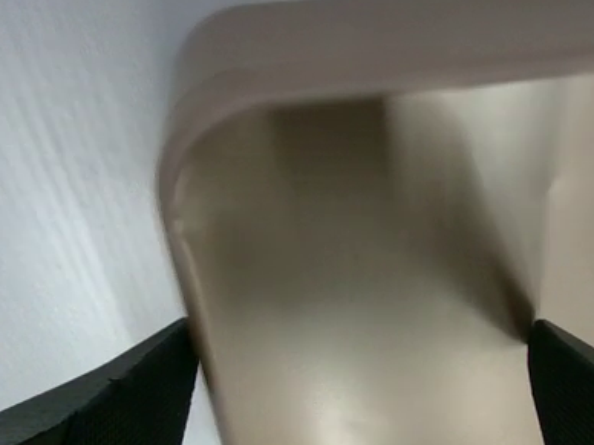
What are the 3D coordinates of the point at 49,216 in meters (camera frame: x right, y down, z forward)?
(-0.068, -0.001, 0.176)

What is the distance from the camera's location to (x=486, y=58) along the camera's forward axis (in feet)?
0.349

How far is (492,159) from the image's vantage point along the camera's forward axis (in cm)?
11.0

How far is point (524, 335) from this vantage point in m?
0.134

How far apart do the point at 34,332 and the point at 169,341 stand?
3.44 inches

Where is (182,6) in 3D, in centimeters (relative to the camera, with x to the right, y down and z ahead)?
(-2.7, -5.1, 15.1)

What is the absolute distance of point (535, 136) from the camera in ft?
0.355

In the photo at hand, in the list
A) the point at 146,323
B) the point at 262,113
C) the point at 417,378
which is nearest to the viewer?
the point at 262,113

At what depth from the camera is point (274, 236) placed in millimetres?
111

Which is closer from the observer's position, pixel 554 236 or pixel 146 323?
pixel 554 236

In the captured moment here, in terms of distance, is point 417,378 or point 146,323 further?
point 146,323

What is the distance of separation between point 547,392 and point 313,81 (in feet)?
0.274

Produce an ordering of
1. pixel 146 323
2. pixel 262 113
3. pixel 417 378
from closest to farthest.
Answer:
pixel 262 113
pixel 417 378
pixel 146 323

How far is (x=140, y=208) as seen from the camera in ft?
0.584

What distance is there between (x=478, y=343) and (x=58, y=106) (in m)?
0.118

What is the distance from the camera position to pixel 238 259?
113mm

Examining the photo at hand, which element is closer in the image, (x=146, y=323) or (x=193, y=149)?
(x=193, y=149)

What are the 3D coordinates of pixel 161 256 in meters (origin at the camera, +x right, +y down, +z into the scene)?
(-0.040, 0.010, 0.187)

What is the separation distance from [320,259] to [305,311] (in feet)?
0.041

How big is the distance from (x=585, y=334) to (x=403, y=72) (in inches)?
3.16

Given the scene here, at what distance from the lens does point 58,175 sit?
170mm

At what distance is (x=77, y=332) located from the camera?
19.8 centimetres
